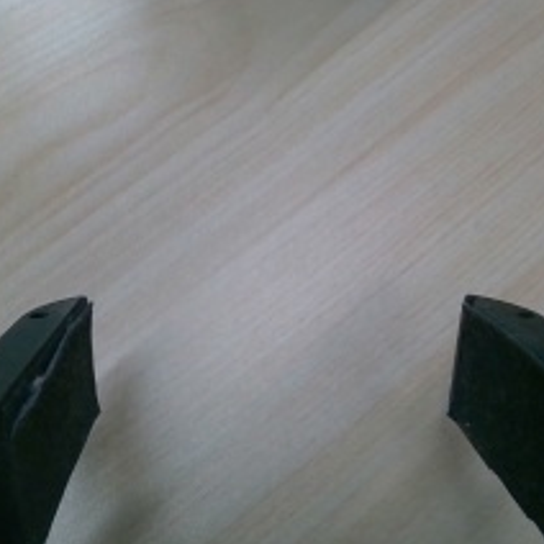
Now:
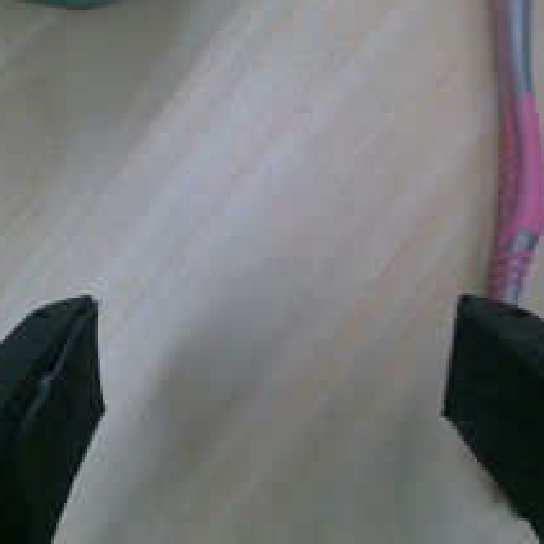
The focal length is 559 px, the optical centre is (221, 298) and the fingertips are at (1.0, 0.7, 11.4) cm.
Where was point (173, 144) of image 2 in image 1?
[365, 65]
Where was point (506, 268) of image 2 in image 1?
out of view
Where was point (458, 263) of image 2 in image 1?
out of view
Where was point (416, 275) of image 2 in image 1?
out of view
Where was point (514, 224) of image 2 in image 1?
out of view
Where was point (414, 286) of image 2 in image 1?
out of view
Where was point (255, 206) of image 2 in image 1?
[448, 132]
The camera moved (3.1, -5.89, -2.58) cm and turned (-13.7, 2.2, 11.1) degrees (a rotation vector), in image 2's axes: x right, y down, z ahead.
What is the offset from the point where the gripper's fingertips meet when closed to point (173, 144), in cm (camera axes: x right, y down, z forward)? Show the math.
Same point in image 1: (365, 65)
Lens distortion: small
Corrected for the turn = (365, 65) rotated by (13.7, -2.2, -11.1) degrees = (294, -136)
Disparity in y = -136 - 144 = -280 px
Pixels from centre = -136 - 298 = -434 px
Depth = (focal length * move down - pixels from centre * move ahead) / disparity = (559 * (-5.89) - (-434) * (-2.58)) / (-280) = (-3292.51 - 1119.72) / (-280) = -4412.23 / (-280) = 15.8 cm
Right of the camera = (x - centre x) * depth / focal length = (173 - 221) * 15.8 / 559 = -1.4 cm
Down from the camera = (y - centre y) * depth / focal length = (144 - 298) * 15.8 / 559 = -4.4 cm
From the fingertips = (right, down, depth) - fingertips = (-1.4, -4.4, 15.8) - (1.0, 0.7, 11.4) = (-2.4, -5.1, 4.4) cm
If I closed now, would that point be between the fingertips? no
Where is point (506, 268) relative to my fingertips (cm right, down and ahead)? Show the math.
Same point in image 1: out of view, so can't triangulate
Depth ~ 14.1 cm
Right of the camera = (x - centre x) * depth / focal length = (506 - 221) * 14.1 / 559 = 7.2 cm
Down from the camera = (y - centre y) * depth / focal length = (268 - 298) * 14.1 / 559 = -0.8 cm
From the fingertips = (right, down, depth) - fingertips = (7.2, -0.8, 14.1) - (1.0, 0.7, 11.4) = (6.2, -1.5, 2.7) cm
If I closed now, would that point be between the fingertips? no
